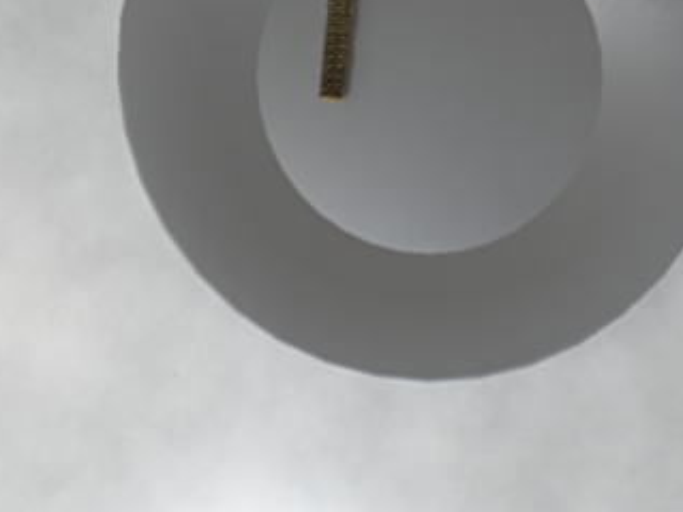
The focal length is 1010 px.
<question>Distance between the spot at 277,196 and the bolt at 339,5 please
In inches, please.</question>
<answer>approximately 3 inches</answer>
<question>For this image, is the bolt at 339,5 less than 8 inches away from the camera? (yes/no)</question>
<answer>no</answer>
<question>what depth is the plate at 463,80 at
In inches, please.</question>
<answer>approximately 17 inches</answer>
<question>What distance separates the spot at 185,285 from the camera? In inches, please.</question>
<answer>approximately 18 inches</answer>
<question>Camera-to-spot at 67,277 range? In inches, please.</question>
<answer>approximately 18 inches</answer>
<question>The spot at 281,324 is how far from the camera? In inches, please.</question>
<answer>approximately 17 inches</answer>
